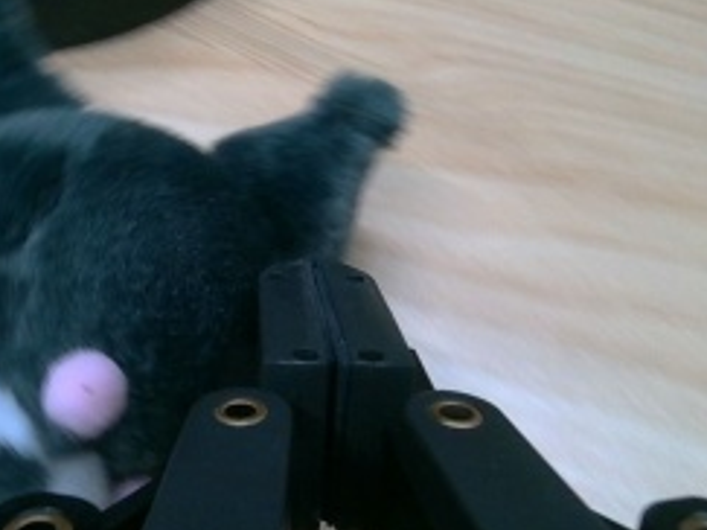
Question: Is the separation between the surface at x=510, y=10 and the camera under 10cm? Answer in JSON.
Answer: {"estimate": false}

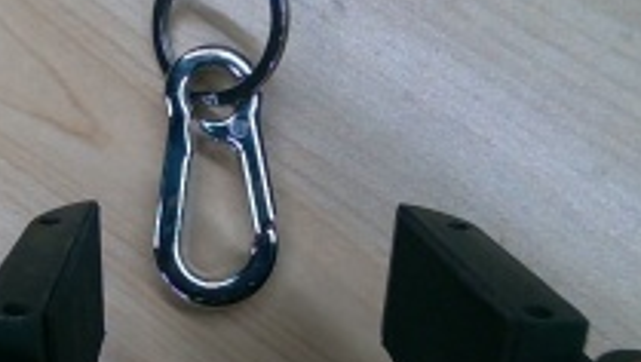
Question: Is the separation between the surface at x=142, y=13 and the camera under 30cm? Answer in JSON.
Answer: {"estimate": true}

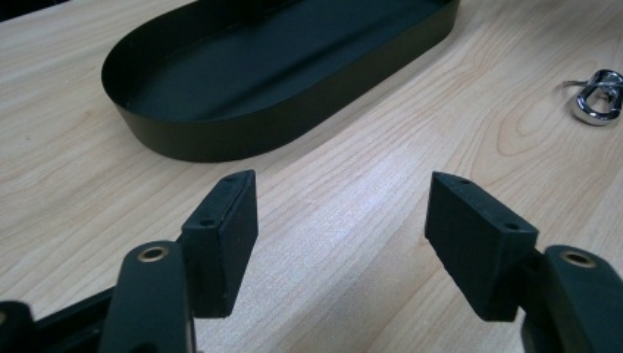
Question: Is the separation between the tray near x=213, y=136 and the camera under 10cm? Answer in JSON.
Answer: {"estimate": false}

